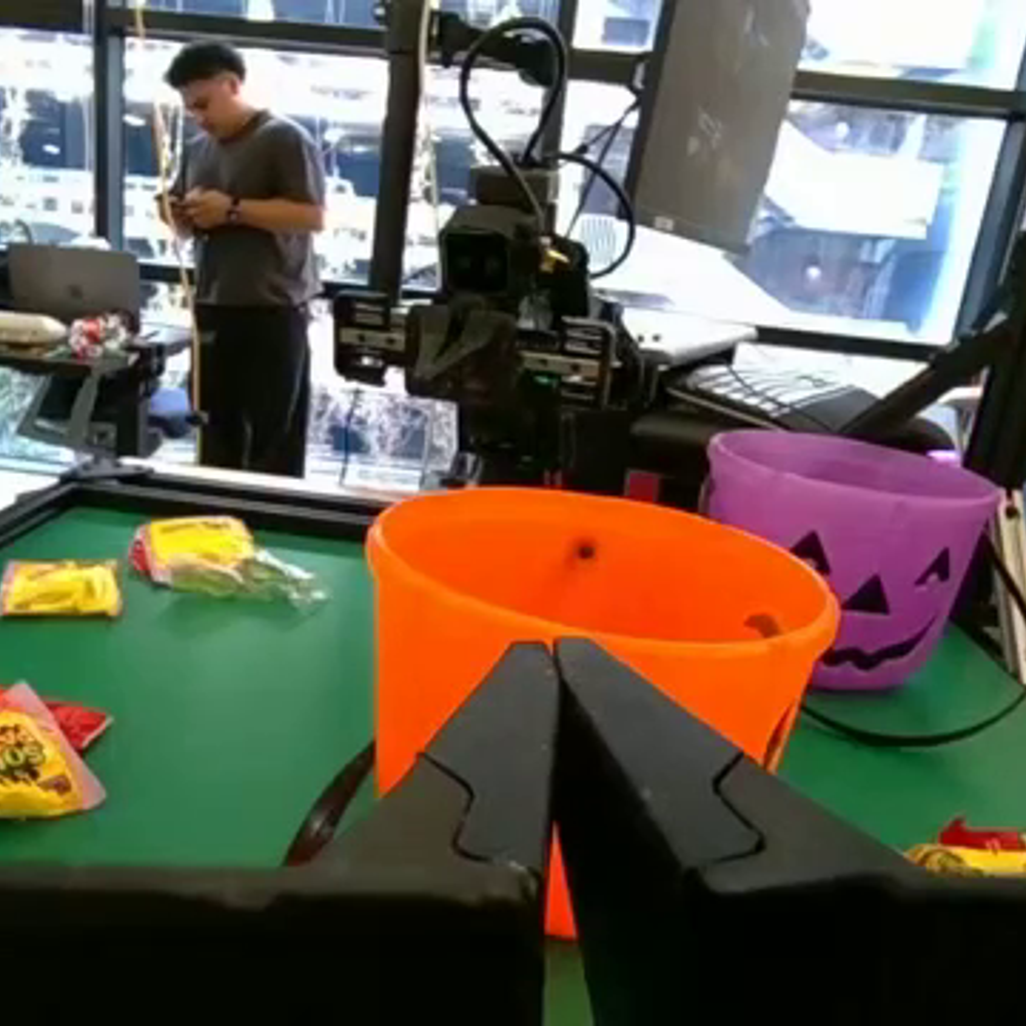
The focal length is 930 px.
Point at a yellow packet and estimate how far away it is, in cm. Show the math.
Location: (66, 585)
Edges: (1, 589), (118, 589)
Size in pixels = 118 - 1 = 117 px
Physical size ~ 7.1 cm
Depth = focal length * physical size / size in pixels = 930 * 7.1 / 117 = 56.4 cm
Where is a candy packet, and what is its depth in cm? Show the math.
Location: (192, 554)
Edges: (132, 545), (302, 567)
Size in pixels = sqrt((302 - 132)**2 + (567 - 545)**2) = 171 px
Physical size ~ 12.5 cm
Depth = focal length * physical size / size in pixels = 930 * 12.5 / 171 = 68.0 cm
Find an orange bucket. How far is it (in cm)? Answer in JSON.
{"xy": [511, 565], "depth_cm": 44.1}
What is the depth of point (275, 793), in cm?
41.6
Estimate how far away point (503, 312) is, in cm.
58.4
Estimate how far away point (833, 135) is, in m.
3.102
